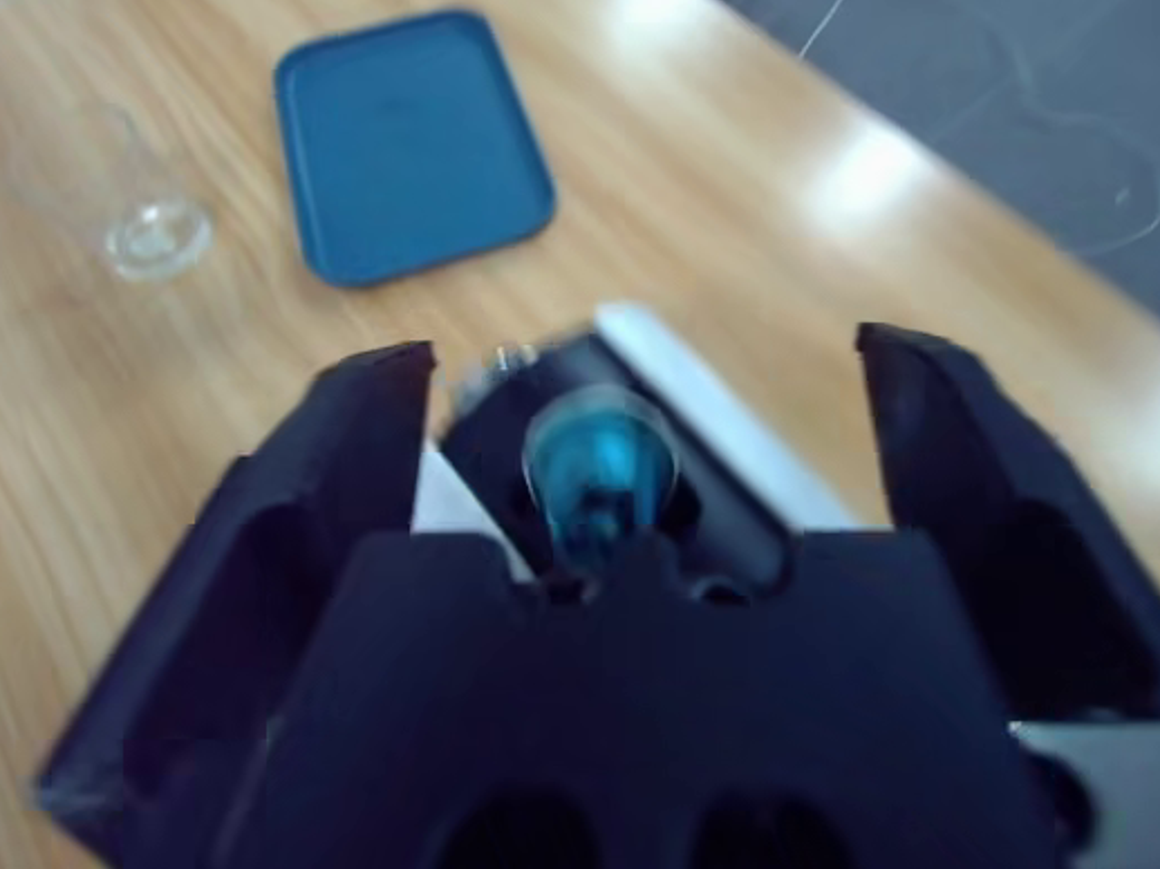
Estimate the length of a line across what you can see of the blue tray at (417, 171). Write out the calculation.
Actual span: about 17.0 cm
Edges: (290, 175), (525, 116)
Apparent span = sqrt((525 - 290)^2 + (175 - 116)^2) = 242 px
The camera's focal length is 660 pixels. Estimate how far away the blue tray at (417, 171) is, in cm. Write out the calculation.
Depth = focal length * actual span / apparent span = 660 * 17.0 / 242 = 46.4 cm
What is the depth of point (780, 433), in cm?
39.3
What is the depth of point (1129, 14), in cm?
175.1
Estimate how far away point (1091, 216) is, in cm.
144.7
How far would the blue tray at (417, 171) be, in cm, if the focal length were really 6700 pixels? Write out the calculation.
Depth = focal length * actual span / apparent span = 6700 * 17.0 / 242 = 470.7 cm
